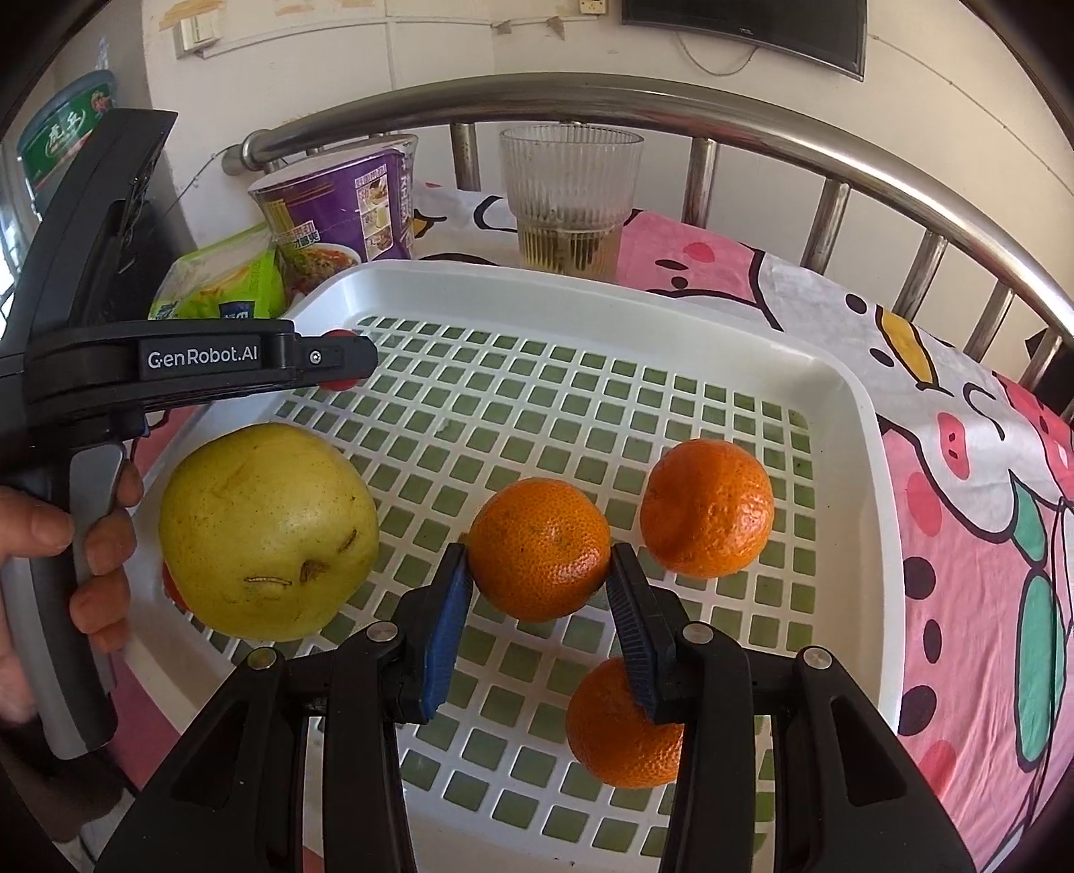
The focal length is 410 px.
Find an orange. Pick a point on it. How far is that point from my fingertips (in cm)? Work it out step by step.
Where the fingertips would meet: at (537, 563), depth ≈ 12.9 cm
Orange: at (539, 548), depth ≈ 10.4 cm
Forward = object depth - fingertip depth = 10.4 - 12.9 = -2.5 cm
Right of the fingertips ≈ 0.0 cm
Down from the fingertips ≈ -1.1 cm
Distance = sqrt(forward^2 + right^2 + down^2) = sqrt((-2.5)^2 + 0.0^2 + (-1.1)^2) = 2.7 cm
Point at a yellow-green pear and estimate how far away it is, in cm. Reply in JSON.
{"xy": [267, 531], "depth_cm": 8.3}
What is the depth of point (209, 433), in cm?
15.9
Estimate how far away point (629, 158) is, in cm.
18.3
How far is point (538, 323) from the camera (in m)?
0.212
